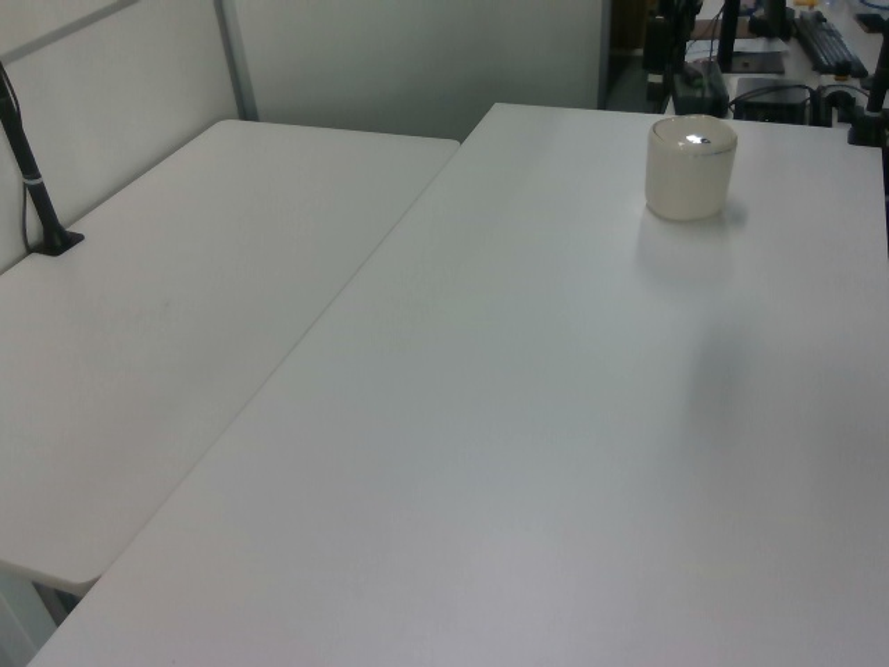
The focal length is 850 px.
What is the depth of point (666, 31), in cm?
93.1
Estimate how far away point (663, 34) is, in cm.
93.4
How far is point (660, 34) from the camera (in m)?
0.935
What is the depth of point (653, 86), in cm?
98.7
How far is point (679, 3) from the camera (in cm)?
95.5
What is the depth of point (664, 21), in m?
0.928
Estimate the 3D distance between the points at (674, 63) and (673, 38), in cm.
8.9
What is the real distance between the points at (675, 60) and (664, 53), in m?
0.126
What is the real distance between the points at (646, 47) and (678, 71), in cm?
13.4
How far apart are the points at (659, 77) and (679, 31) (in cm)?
5.4
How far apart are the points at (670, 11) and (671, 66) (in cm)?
12.2
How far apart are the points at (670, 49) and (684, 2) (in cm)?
6.0
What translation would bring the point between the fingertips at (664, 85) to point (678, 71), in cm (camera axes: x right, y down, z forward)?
2.4, -2.5, 2.6
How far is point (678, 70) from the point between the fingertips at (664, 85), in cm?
4.4
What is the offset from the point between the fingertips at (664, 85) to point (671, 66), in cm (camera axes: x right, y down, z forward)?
1.5, -3.2, 2.6
